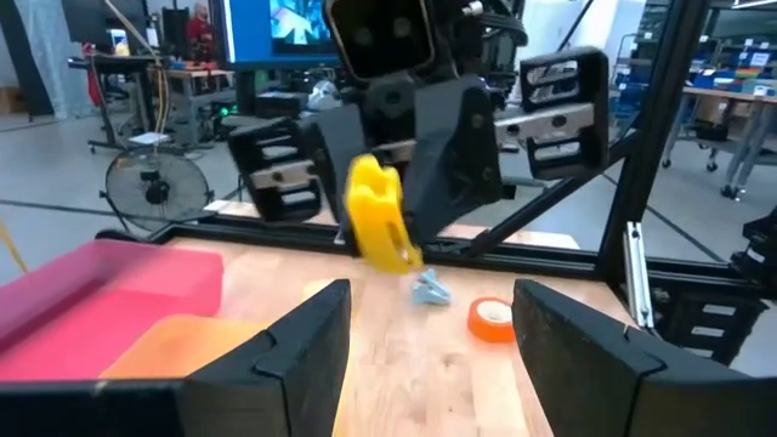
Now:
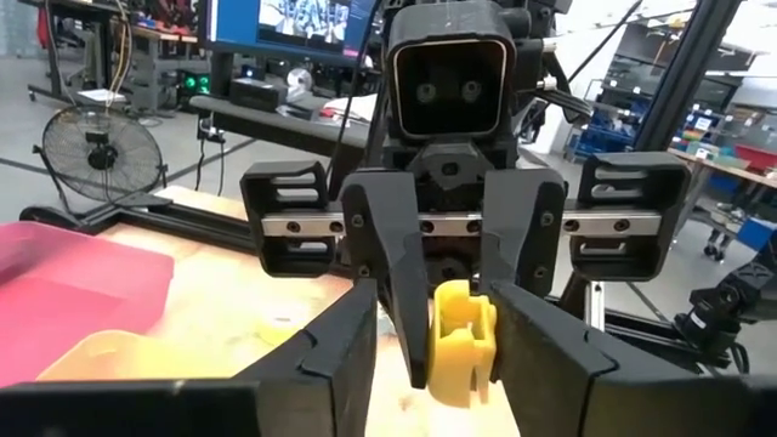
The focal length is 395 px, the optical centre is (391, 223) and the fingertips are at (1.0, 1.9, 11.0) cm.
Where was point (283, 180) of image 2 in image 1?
[265, 141]
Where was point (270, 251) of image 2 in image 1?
[267, 205]
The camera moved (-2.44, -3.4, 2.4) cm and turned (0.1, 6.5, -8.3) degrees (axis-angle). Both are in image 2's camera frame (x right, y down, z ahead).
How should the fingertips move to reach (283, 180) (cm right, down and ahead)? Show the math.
Match in image 1: (265, 141)
Lens distortion: small
With the camera's turn undone = (265, 141) rotated by (-0.1, -6.5, 8.3) degrees = (228, 117)
Disparity in y = 117 - 180 = -63 px
Pixels from centre = 117 - 223 = -106 px
Depth = (focal length * move down - pixels from centre * move ahead) / disparity = (395 * (-3.4) - (-106) * 2.4) / (-63) = (-1343 - (-254.4)) / (-63) = -1088.6 / (-63) = 17.3 cm
Right of the camera = (x - centre x) * depth / focal length = (283 - 391) * 17.3 / 395 = -4.7 cm
Down from the camera = (y - centre y) * depth / focal length = (180 - 223) * 17.3 / 395 = -1.9 cm
Offset = (right, down, depth) - fingertips = (-4.7, -1.9, 17.3) - (1.0, 1.9, 11.0) = (-5.7, -3.8, 6.3) cm
Would closing now pinch that exact spot? no
